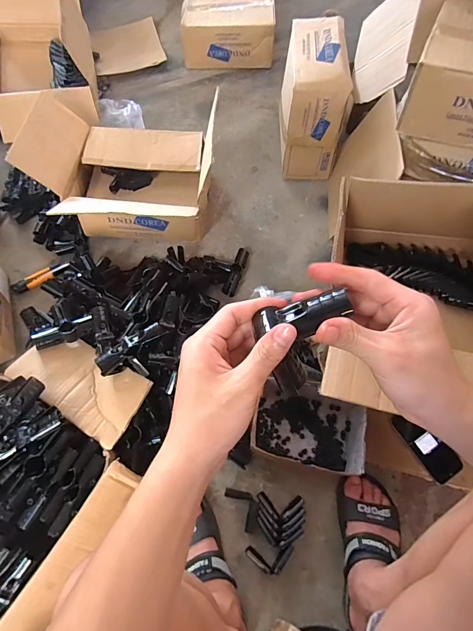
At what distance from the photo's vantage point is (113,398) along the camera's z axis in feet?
2.155

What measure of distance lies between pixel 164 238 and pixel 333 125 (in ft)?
1.750

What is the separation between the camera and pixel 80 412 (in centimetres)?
64.1

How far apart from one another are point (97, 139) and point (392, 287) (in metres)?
0.941

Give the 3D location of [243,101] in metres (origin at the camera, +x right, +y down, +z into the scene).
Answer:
(0.025, -0.766, 1.243)

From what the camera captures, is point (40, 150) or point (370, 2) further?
point (370, 2)

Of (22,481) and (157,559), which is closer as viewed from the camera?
(157,559)

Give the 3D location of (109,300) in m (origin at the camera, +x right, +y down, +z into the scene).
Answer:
(-0.278, -0.034, 0.765)

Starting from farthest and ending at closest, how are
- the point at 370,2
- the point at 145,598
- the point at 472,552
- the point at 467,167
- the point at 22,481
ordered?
the point at 370,2 > the point at 467,167 > the point at 22,481 > the point at 472,552 > the point at 145,598

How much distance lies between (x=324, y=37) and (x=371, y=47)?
1.008ft

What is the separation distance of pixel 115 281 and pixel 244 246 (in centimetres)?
35.6

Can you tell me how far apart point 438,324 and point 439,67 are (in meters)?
0.630

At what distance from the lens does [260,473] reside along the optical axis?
2.357 ft

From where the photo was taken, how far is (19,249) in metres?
0.952

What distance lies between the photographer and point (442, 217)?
67.3 centimetres

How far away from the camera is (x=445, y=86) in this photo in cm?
66.1

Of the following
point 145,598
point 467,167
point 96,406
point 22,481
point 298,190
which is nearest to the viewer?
point 145,598

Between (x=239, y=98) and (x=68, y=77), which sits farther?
(x=239, y=98)

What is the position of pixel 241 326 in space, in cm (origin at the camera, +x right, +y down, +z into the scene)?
(0.4, 1.0, 31.0)

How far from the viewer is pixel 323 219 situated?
1015mm

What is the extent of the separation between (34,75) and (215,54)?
63.0 centimetres

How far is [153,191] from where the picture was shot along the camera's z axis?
36.81 inches

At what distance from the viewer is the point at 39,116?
85.1 centimetres
